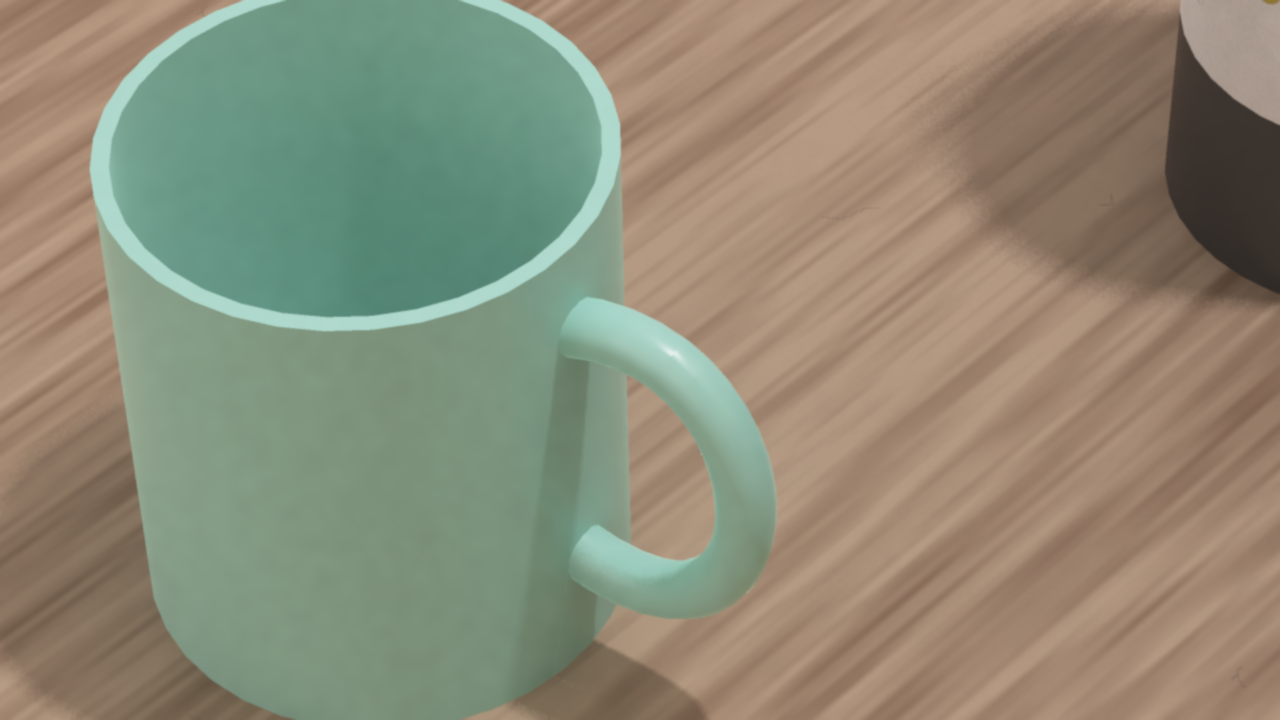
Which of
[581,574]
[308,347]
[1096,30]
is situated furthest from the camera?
[1096,30]

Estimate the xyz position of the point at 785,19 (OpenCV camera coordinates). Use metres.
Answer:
(0.029, -0.069, 0.821)

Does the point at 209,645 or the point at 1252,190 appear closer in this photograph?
the point at 209,645

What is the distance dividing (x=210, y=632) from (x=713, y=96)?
0.575ft

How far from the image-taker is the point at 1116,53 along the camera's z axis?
81.2 cm

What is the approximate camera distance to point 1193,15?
0.746 meters

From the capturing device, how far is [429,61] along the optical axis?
2.270 feet

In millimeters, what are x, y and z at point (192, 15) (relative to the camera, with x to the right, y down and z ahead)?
(-90, -70, 825)

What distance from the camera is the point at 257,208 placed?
708 mm

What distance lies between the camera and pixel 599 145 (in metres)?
0.663

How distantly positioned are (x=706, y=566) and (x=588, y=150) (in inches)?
2.82

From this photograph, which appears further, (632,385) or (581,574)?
(632,385)

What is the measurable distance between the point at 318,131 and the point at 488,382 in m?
0.082

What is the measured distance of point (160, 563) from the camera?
0.693m

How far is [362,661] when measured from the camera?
677 mm

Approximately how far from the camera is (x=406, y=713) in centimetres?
68.7

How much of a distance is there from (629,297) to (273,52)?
0.346 ft
